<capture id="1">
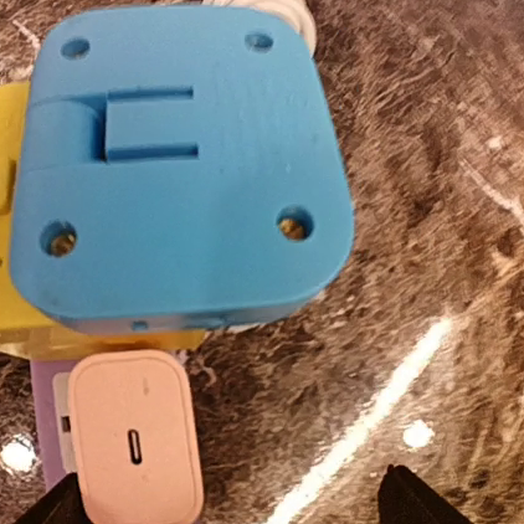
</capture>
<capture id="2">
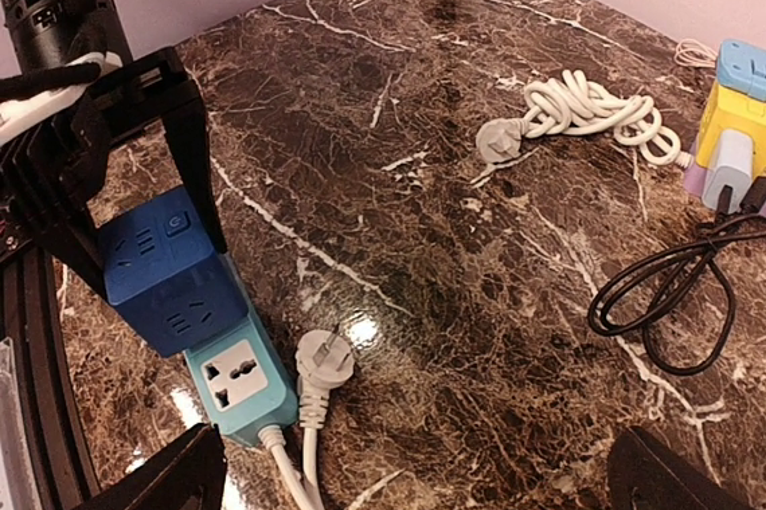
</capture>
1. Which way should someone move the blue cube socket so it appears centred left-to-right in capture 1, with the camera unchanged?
Right
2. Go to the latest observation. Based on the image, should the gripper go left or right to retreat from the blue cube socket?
Right
